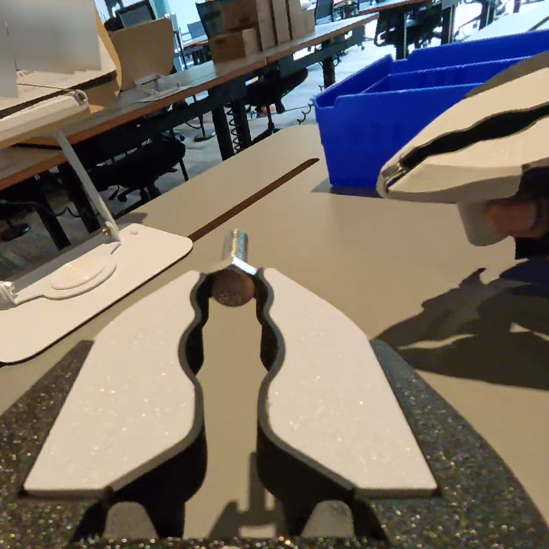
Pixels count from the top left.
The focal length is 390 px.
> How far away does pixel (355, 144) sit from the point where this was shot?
45.1 cm
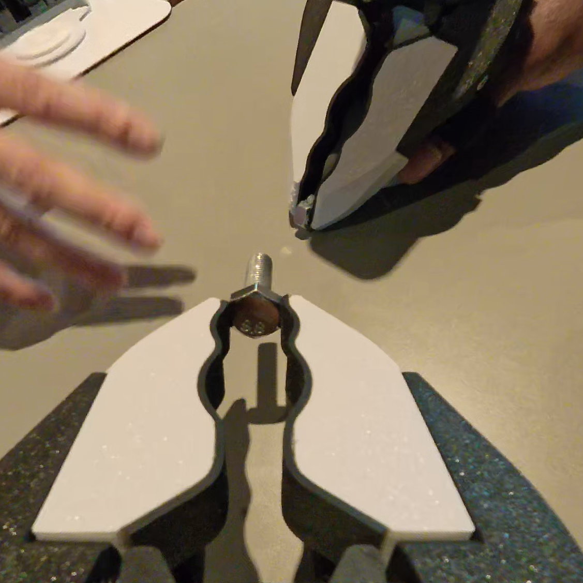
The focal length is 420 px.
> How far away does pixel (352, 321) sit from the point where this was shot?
19.6 cm
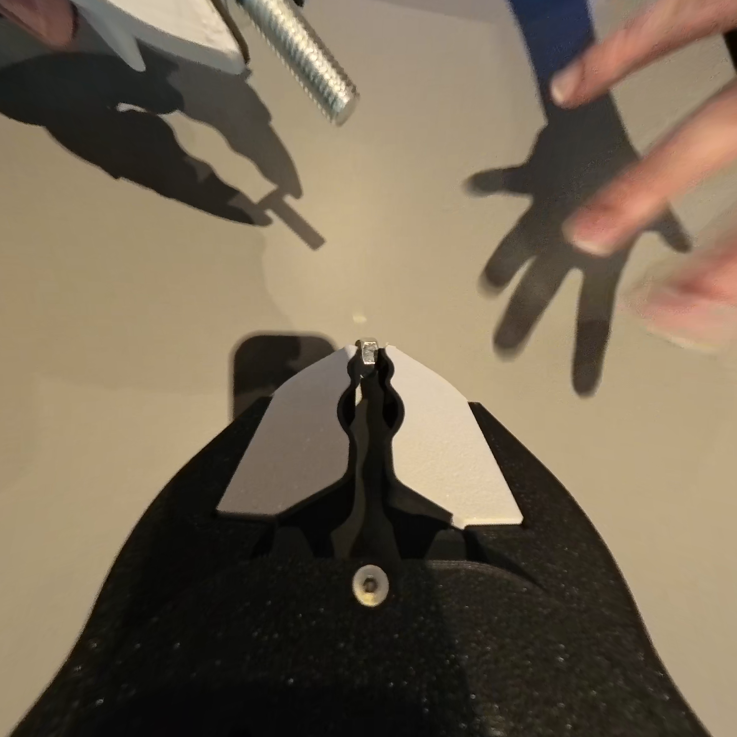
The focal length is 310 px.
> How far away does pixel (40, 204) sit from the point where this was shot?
14.2 cm
